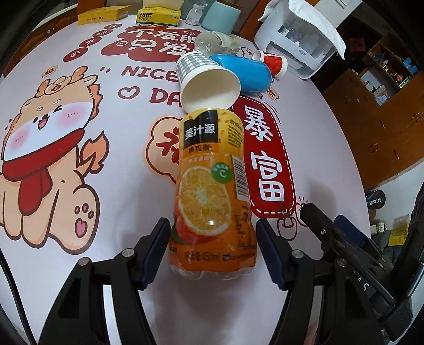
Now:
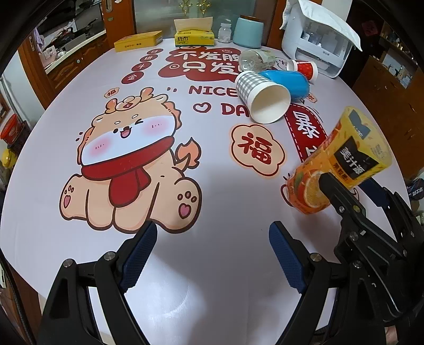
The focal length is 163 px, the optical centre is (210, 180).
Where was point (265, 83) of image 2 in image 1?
[207, 66]
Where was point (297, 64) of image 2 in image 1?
[265, 55]
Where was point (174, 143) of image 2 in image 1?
[82, 138]
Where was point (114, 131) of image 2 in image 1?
[34, 120]
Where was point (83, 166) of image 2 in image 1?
[3, 162]
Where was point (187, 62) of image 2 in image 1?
[138, 40]
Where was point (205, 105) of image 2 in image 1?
[133, 89]
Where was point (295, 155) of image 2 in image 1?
hidden
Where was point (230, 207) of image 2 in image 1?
[133, 228]
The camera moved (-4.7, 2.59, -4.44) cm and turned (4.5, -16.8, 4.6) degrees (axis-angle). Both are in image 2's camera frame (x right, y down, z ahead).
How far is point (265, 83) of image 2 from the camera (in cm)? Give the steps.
Match in image 1: (207, 66)
Lens distortion: too large to triangulate
Depth ~ 19.3 cm
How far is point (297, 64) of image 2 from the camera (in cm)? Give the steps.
Match in image 1: (265, 55)
Lens distortion: too large to triangulate
Depth ~ 31.6 cm
